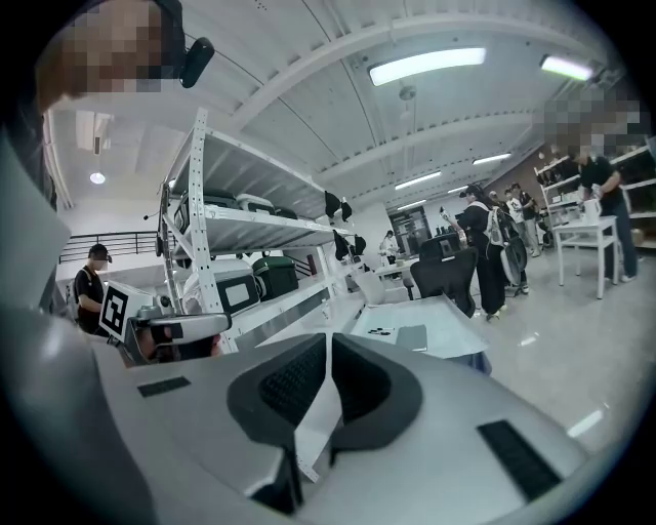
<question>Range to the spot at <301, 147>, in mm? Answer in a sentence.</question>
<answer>I'd estimate 2041 millimeters.</answer>
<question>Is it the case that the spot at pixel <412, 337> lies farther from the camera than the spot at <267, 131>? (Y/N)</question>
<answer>N</answer>
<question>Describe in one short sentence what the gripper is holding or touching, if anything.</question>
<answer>The gripper doesn't appear to be holding anything.</answer>
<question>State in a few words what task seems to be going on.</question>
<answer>Unclear; people working in a workshop</answer>
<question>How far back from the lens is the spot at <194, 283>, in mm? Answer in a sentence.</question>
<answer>The camera is 508 millimeters from the spot at <194, 283>.</answer>
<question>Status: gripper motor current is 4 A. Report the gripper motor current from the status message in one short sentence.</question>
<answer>The gripper motor current is 4 A.</answer>
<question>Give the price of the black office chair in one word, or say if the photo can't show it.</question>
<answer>Unknown</answer>
